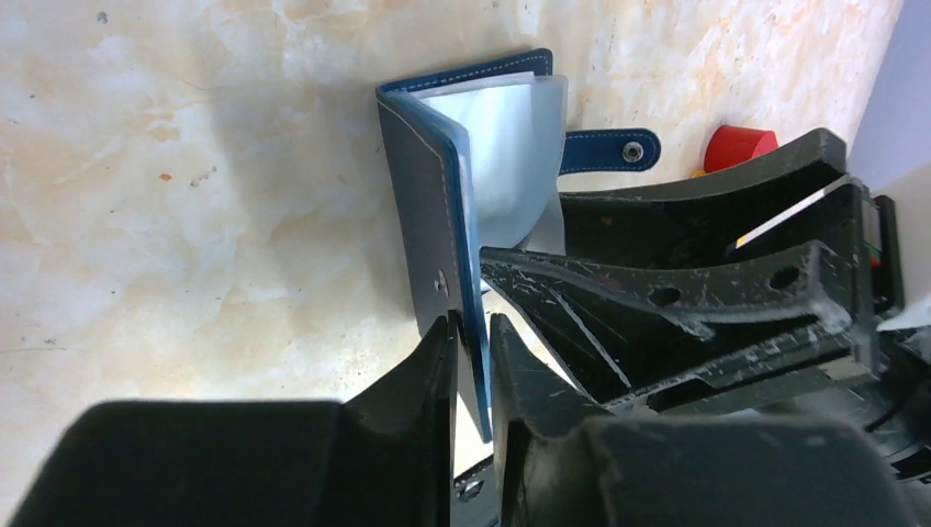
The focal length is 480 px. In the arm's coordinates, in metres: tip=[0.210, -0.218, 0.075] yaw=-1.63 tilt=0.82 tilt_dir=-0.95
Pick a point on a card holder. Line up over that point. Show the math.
Card holder: at (425, 156)
Going straight down, the gripper lands at: (418, 291)
Offset right in the image ≈ -0.011 m
Offset up in the image ≈ 0.052 m
Image right, in the arm's axes = (cos(yaw), sin(yaw)) = (cos(-1.63), sin(-1.63)) = (-0.059, -0.998)
Image up, in the arm's axes = (-sin(yaw), cos(yaw)) = (0.998, -0.059)
Move = offset right * image right + offset up * image up = -0.011 * (-0.059, -0.998) + 0.052 * (0.998, -0.059) = (0.053, 0.008) m
Target = tip + move = (0.210, -0.218) + (0.053, 0.008) = (0.263, -0.210) m
Distance to move = sqrt(0.053^2 + 0.008^2) = 0.054 m
Already lined up (within 0.02 m)? 0.054 >= 0.02, so no
